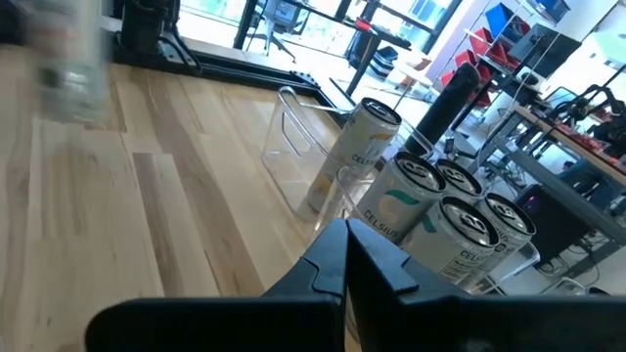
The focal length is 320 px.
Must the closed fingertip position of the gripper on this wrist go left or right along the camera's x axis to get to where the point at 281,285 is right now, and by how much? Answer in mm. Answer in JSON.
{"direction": "left", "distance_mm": 18}

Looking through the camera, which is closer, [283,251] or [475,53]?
[283,251]

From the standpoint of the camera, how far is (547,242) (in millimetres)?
2480

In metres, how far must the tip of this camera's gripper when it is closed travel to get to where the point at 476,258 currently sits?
0.166

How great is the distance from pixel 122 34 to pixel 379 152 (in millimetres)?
447

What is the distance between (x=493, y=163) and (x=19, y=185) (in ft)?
11.701

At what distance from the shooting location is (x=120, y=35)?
1.655 ft

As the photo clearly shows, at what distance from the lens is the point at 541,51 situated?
3104 millimetres

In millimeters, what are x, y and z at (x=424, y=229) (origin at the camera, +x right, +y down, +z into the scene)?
(83, 42, 254)

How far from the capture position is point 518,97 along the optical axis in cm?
320.2

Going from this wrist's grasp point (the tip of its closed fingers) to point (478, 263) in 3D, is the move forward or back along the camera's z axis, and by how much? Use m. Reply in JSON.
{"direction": "forward", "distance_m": 0.125}

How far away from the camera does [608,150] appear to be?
2.280m

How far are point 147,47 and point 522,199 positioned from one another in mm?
2816

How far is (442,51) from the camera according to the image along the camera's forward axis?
407.3 centimetres

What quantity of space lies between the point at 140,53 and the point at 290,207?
0.365 metres

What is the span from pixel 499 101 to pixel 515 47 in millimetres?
638

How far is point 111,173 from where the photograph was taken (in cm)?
33.6

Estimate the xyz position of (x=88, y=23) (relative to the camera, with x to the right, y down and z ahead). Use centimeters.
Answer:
(-21.0, -13.8, 28.6)

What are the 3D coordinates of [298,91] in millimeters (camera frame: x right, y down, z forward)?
(-48, -194, 728)

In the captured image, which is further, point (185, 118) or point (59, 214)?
point (185, 118)

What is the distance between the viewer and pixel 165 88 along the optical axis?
507 millimetres

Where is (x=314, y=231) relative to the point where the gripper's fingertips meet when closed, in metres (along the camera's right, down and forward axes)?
(-0.017, 0.051, 0.297)

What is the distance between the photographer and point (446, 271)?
242mm

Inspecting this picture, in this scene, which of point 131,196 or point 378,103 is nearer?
point 131,196

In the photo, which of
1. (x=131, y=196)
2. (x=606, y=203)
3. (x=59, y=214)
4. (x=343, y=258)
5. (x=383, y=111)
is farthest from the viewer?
(x=606, y=203)

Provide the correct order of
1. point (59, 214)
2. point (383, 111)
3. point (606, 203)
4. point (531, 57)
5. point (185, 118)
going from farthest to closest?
point (531, 57)
point (606, 203)
point (185, 118)
point (383, 111)
point (59, 214)

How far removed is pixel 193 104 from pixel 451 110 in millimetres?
1394
